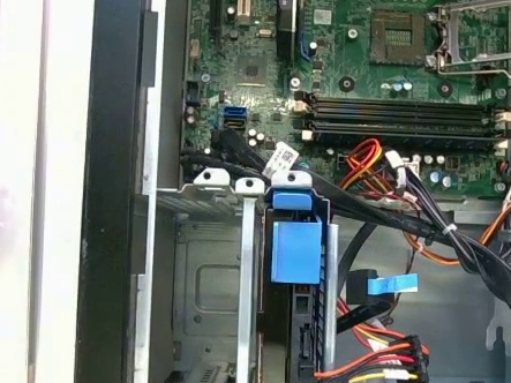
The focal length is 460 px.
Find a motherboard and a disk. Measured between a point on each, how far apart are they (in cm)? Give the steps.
Motherboard: pixel (410, 58), depth ≈ 34.5 cm
Disk: pixel (306, 338), depth ≈ 20.0 cm
Difference across the image ≈ 19.4 cm
Depth difference = 34.5 − 20.0 = 14.5 cm
Total distance = √(difference across the image² + depth difference²) = √(19.4² + 14.5²) = 24.2 cm
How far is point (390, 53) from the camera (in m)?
0.344
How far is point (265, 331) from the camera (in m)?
0.199
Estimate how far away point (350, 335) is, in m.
0.352
